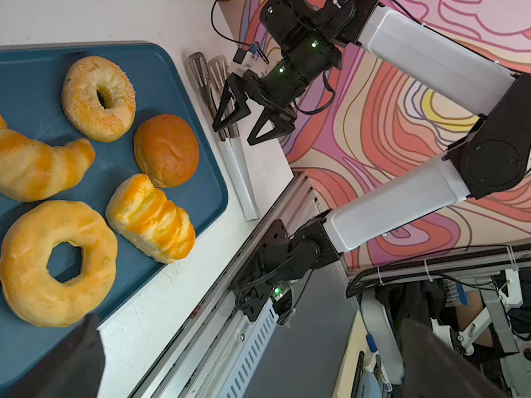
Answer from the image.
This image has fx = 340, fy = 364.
[request] Pick the nearer of the large doughnut seen at (46,301) and the bun seen at (165,144).
[reply] the large doughnut
[request] The bun seen at (165,144) width?
[reply] 8.5 cm
